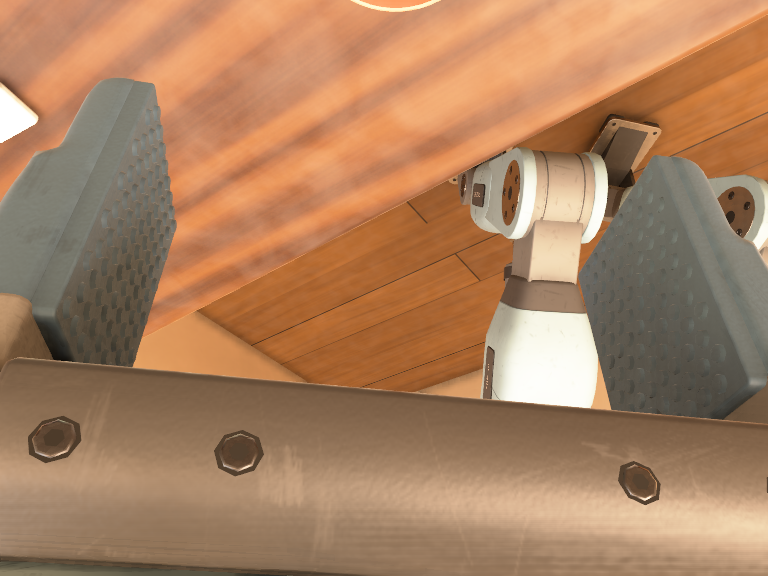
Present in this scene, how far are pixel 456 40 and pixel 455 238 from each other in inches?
47.87

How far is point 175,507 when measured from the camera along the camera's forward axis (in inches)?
2.27

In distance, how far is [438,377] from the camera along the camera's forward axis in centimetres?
215.9

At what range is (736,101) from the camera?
128.8cm

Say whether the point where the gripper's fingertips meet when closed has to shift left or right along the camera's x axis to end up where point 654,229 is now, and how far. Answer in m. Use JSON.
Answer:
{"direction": "right", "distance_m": 0.048}

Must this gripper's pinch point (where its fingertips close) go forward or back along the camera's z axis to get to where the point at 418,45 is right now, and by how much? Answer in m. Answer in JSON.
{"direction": "forward", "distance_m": 0.280}

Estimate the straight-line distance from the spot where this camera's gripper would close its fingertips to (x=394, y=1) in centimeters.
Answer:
16.2

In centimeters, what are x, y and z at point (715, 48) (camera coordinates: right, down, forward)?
(64.8, -46.8, 119.7)

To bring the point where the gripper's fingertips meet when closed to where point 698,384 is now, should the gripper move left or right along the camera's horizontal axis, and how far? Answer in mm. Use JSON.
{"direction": "right", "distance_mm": 48}

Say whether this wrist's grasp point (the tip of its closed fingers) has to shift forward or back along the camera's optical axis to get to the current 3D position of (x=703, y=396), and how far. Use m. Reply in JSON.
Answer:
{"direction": "back", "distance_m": 0.033}

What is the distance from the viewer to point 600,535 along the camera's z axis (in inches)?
2.47

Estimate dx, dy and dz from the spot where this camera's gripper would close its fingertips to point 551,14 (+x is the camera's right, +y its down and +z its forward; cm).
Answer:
(10.4, -15.5, 26.3)

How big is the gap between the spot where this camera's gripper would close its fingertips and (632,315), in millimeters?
53

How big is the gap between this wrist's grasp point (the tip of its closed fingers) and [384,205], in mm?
396

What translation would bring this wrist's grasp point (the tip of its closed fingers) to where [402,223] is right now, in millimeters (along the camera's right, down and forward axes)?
(44, -146, 1443)

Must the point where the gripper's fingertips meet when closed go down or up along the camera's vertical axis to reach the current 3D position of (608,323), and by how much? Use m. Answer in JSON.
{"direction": "down", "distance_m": 0.028}

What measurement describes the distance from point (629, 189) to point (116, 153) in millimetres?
1238

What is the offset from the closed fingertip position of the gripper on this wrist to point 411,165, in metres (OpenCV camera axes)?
(0.019, -0.078, 0.359)

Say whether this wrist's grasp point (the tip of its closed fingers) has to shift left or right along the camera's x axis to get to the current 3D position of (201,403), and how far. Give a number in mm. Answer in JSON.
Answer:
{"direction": "left", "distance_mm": 22}
